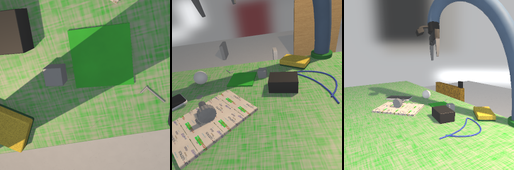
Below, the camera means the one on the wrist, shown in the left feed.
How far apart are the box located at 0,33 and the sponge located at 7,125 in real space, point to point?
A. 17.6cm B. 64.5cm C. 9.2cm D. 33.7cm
A.
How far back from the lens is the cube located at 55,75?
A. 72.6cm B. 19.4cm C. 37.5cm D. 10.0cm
C.
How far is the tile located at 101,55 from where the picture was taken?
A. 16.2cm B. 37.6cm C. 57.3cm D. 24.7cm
B.
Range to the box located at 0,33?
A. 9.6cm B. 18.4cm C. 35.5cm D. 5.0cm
C.
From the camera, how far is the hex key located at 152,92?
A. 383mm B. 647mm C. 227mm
A.
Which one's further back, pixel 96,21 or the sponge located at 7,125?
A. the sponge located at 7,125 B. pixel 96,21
A.
